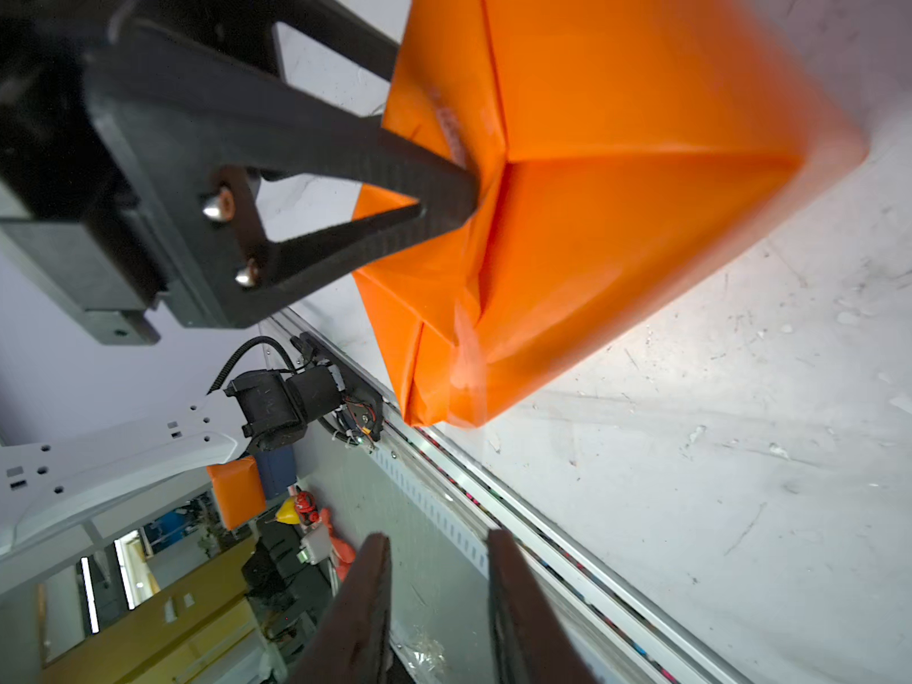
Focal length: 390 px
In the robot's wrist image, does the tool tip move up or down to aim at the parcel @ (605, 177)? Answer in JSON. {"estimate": "up"}
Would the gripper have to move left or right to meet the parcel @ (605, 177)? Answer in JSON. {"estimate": "right"}
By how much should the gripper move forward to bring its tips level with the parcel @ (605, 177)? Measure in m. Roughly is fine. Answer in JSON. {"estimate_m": 0.02}
